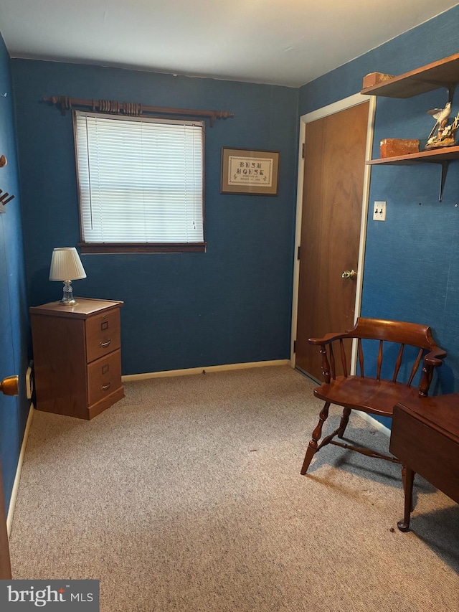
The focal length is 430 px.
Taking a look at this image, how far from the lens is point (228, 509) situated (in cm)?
194

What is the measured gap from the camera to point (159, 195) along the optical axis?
3248 mm

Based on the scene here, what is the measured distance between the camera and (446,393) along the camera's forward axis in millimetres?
2162

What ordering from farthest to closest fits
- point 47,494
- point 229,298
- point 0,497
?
point 229,298 → point 47,494 → point 0,497

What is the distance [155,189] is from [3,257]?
4.64 ft

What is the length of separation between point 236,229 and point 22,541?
8.30 ft

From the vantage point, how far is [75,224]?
3.10 m

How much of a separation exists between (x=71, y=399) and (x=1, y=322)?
970 millimetres

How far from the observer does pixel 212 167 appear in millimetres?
3338

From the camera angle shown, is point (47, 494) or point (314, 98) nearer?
point (47, 494)

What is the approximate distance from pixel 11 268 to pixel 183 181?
4.81ft

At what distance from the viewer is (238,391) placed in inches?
128

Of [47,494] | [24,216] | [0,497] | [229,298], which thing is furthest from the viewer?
[229,298]

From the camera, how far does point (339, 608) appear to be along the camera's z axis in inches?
57.5

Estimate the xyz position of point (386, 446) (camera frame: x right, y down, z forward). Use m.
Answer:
(0.92, 0.83, 2.51)

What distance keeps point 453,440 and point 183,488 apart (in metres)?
1.25

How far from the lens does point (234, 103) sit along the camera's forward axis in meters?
3.31

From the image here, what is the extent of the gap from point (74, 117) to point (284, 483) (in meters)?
2.71

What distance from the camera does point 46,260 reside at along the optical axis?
309 centimetres

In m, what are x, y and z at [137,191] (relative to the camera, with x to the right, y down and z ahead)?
(-0.69, -0.85, 3.19)

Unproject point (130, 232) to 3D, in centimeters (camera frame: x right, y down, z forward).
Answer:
(-75, -56, 323)

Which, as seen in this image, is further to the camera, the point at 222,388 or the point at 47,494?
the point at 222,388
